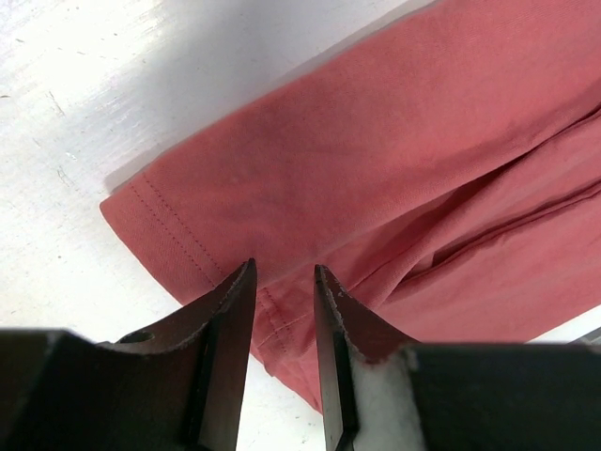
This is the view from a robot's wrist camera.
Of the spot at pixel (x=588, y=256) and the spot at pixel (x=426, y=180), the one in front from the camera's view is the spot at pixel (x=426, y=180).
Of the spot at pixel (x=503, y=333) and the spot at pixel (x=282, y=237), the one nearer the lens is the spot at pixel (x=282, y=237).
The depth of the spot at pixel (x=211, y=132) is 14.3 centimeters.
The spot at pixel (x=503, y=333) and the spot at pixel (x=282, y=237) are 18.6 centimeters apart.
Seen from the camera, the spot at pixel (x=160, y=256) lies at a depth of 15.2 centimeters.
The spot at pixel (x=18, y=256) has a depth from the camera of 15.5 centimeters.
